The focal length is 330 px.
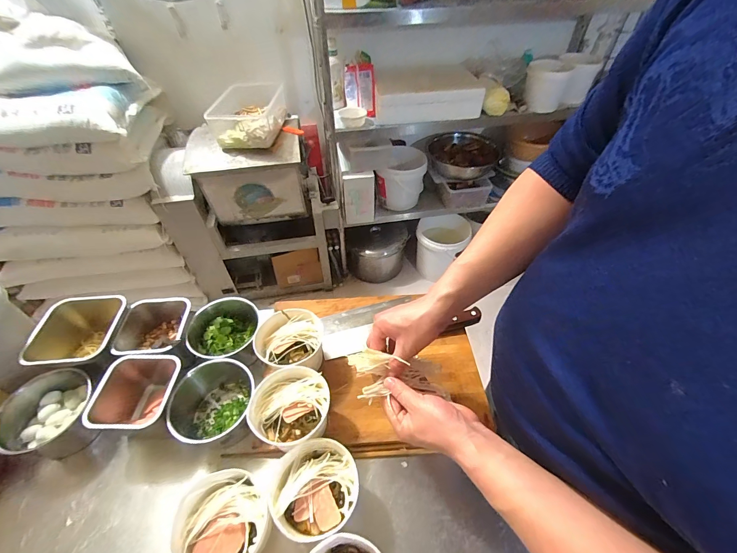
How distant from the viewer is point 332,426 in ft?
1.82

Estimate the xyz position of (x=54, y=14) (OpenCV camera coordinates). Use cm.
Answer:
(-97.8, -81.4, 103.0)

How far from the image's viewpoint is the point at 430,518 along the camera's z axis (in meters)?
0.49

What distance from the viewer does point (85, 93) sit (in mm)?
1071

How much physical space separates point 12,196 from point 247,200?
784 mm

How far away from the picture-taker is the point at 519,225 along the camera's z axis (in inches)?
16.42

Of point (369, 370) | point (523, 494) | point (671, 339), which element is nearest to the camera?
point (671, 339)

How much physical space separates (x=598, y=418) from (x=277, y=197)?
1.35 metres

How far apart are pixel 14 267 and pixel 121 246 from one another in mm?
406

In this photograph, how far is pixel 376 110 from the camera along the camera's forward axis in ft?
4.20

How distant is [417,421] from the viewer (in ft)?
1.36

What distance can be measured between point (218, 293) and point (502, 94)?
1572 mm

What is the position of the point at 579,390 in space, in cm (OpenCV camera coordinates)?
(16.1, 8.7, 25.2)

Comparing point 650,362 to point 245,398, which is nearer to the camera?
point 650,362

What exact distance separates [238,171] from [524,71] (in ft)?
4.14

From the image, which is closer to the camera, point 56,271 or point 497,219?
point 497,219

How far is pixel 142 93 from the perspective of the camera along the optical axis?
1289 mm

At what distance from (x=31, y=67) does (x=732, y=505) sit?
64.22 inches

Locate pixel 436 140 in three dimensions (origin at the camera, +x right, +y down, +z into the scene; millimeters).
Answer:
(355, -710, 1731)

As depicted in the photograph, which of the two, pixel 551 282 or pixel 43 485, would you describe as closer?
pixel 551 282

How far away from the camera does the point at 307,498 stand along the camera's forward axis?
46.5cm

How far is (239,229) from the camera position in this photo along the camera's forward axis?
5.027 ft

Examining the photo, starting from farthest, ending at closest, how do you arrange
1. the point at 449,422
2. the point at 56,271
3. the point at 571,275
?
the point at 56,271 > the point at 449,422 > the point at 571,275
